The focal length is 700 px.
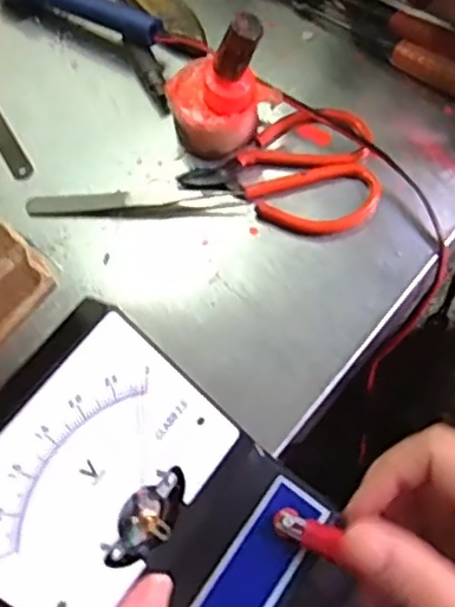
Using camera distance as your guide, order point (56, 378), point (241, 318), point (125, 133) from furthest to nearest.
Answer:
point (125, 133) > point (241, 318) > point (56, 378)

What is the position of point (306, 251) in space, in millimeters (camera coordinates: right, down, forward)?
(42, -28, 366)

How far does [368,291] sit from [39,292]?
0.165m

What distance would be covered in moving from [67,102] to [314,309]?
19.8 centimetres

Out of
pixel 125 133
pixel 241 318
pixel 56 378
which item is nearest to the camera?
pixel 56 378

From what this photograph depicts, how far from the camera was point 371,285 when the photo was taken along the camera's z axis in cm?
35.6

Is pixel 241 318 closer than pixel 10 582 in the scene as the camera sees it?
No

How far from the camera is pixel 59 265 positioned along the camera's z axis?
37.6cm

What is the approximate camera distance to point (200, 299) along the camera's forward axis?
0.364m

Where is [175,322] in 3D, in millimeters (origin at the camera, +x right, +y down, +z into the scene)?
(-25, 8, 360)

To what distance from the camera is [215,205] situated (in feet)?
1.252

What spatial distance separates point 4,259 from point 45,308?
0.034 m

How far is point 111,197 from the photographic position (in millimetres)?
389

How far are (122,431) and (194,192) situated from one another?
0.503ft

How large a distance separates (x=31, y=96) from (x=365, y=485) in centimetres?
29.3

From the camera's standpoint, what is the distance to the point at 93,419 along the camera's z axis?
269 millimetres

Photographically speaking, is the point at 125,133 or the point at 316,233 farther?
the point at 125,133

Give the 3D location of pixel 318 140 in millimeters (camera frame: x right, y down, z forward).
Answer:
(53, -95, 396)

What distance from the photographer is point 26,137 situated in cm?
41.1

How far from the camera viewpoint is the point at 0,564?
0.850 feet

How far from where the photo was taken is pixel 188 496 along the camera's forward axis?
0.294 m

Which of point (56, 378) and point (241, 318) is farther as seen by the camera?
point (241, 318)

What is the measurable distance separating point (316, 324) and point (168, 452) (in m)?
0.103
